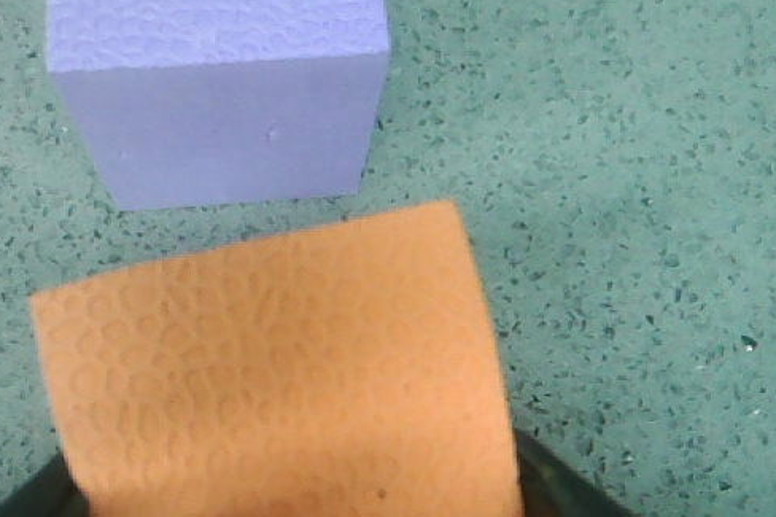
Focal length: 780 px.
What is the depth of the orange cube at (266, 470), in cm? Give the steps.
Actual size ≈ 5.3 cm
Opposite edges: (85, 496), (512, 437)
Size in pixels = sqrt((512 - 85)^2 + (496 - 437)^2) = 431 px
Depth = focal length * actual size / size in pixels = 780 * 5.3 / 431 = 9.6 cm
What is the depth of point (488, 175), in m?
0.195
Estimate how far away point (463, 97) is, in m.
0.201
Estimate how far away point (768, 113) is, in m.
0.201
